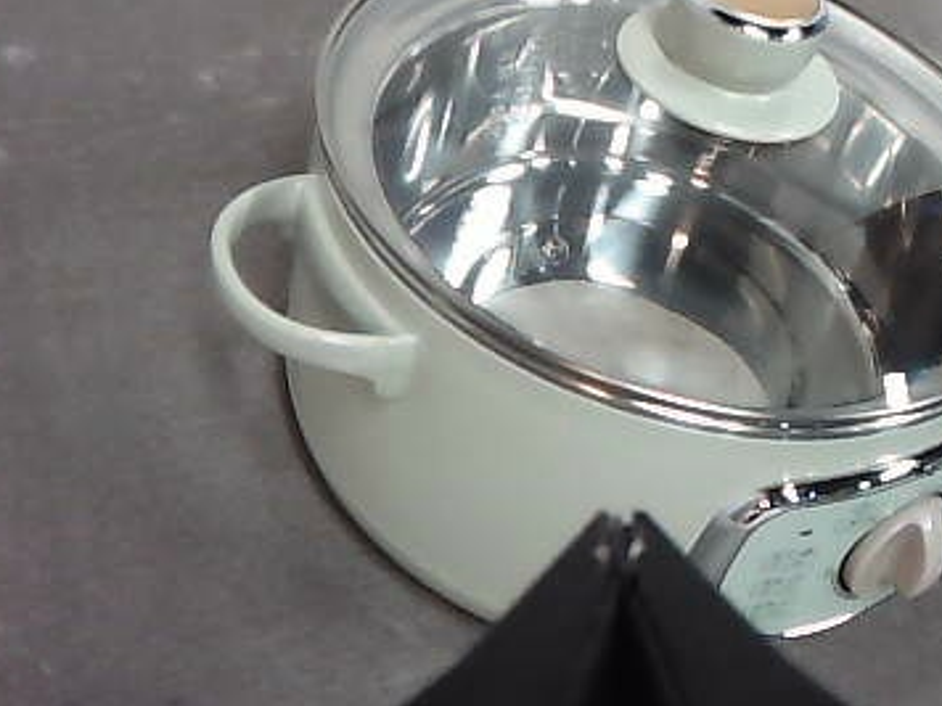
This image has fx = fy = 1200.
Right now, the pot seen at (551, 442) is 18.1 centimeters from the gripper tips.
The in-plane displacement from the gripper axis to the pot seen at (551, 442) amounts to 1.8 centimeters left and 7.0 centimeters down.
